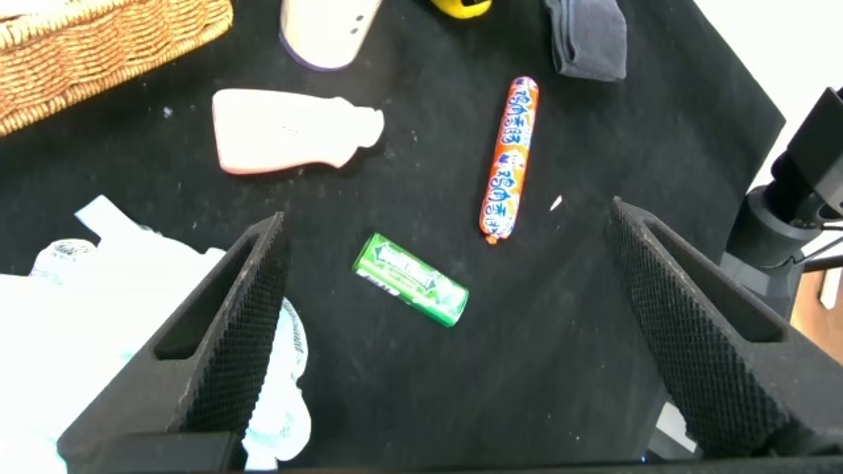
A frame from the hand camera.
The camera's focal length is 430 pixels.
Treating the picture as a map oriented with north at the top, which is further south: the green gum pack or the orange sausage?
the green gum pack
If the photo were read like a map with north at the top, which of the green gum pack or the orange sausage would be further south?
the green gum pack
